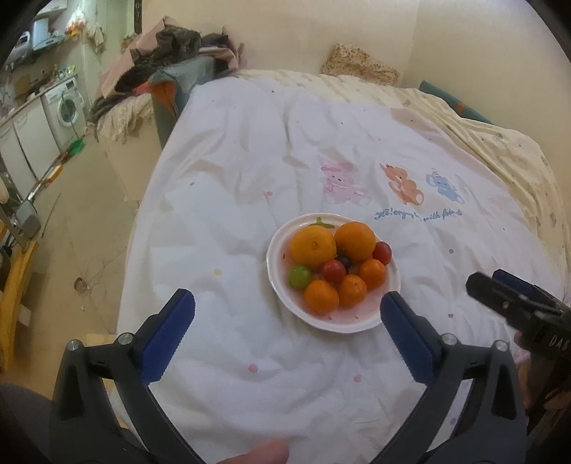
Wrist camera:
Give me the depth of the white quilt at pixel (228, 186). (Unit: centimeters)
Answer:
38.0
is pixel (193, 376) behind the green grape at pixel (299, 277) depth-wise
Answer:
no
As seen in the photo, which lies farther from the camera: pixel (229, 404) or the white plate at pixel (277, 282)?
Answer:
white plate at pixel (277, 282)
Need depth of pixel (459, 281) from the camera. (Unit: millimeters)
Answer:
306
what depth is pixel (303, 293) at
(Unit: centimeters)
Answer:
27.4
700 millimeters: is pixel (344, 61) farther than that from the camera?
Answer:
yes
